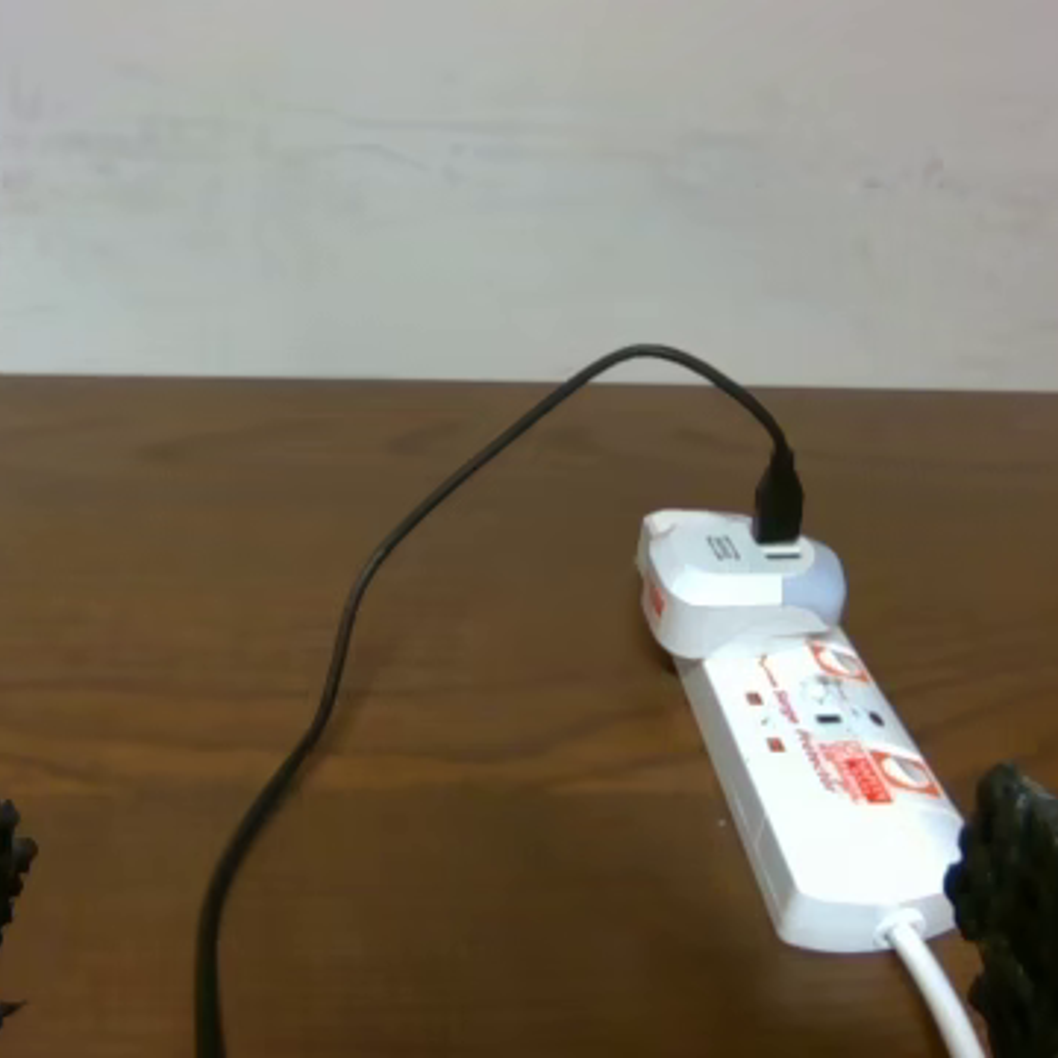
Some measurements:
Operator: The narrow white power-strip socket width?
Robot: 6.5 cm
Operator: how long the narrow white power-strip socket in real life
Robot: 14.8 cm
